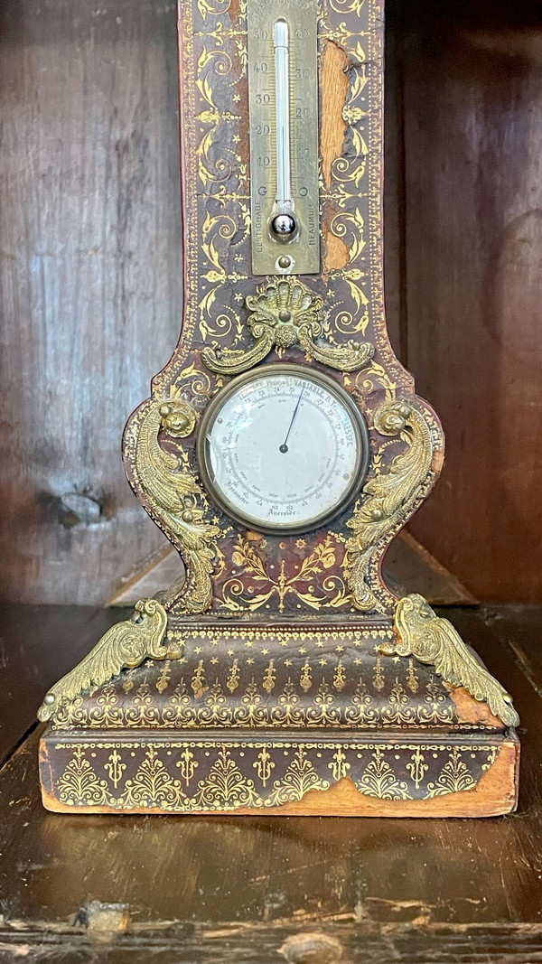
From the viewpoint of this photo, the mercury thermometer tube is 41.5cm away.
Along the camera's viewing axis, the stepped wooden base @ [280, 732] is 39.7cm out.
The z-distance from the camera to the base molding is 39.7cm.
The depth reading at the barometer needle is 42.0cm.
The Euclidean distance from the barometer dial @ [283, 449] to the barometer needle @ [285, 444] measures 0.2cm.
